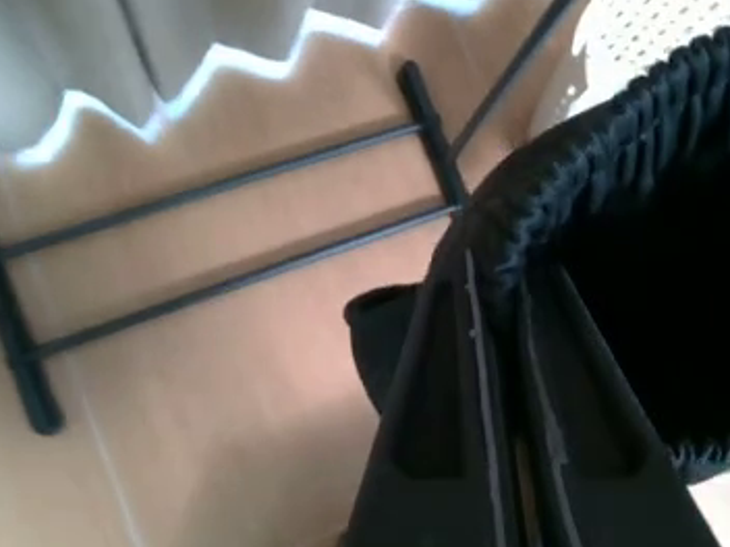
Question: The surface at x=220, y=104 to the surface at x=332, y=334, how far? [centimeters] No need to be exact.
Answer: 45 cm

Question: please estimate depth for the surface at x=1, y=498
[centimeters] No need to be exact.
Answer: 105 cm

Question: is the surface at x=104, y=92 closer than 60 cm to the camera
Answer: No

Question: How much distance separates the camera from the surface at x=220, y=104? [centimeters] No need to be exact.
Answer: 124 cm

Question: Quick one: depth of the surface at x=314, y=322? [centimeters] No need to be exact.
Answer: 116 cm

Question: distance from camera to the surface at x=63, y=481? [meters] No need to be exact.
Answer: 1.06 m

